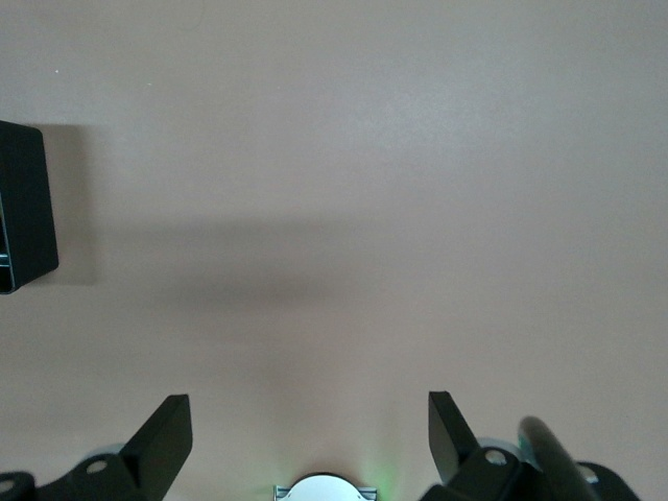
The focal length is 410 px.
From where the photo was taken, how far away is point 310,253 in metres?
0.64

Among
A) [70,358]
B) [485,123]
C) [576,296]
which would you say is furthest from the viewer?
[70,358]

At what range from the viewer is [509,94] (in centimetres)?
57.2

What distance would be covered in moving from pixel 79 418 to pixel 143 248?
350 millimetres

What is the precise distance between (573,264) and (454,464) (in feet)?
1.98

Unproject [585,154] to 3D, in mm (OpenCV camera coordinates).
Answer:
(363, -142, 586)

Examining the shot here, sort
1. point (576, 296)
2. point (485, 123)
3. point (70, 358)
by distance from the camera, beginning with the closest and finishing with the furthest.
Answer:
point (485, 123), point (576, 296), point (70, 358)

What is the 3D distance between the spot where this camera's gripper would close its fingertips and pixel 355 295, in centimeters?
48.6

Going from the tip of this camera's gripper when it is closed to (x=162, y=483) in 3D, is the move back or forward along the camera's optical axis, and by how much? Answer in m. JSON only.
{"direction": "back", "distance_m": 0.042}

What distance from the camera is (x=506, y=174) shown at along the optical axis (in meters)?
0.60

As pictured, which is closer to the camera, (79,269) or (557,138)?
(557,138)

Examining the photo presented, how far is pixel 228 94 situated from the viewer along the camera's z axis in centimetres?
58.8

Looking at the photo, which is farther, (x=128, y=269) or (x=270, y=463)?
(x=270, y=463)

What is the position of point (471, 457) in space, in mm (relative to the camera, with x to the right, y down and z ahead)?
(37, 57, 112)

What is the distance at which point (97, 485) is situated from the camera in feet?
0.31

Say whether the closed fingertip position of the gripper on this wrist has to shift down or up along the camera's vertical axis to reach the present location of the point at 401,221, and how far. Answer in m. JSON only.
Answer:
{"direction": "up", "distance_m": 0.106}

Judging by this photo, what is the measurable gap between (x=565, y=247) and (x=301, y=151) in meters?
0.43

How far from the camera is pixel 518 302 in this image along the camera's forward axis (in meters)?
0.64

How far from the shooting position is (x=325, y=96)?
0.58m

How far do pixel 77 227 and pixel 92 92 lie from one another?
20.9 centimetres

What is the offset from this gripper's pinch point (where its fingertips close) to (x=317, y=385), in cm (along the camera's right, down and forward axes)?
(-2.1, 16.8, 52.3)

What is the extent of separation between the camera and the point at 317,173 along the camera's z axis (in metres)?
0.61

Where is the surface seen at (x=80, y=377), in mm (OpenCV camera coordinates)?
(-449, 220, 703)

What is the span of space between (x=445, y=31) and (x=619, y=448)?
73.9 cm

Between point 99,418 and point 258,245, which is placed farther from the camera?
point 99,418

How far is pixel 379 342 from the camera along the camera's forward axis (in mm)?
664

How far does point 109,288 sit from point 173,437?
62.1 cm
